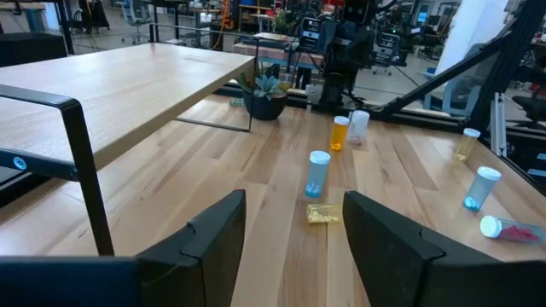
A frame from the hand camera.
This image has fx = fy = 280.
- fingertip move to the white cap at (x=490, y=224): 0.265 m to the right / 0.147 m down / 0.203 m forward
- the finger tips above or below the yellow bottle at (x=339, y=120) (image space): below
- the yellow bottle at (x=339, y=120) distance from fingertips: 0.425 m
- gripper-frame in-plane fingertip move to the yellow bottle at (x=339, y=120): 0.109 m to the right / 0.058 m down
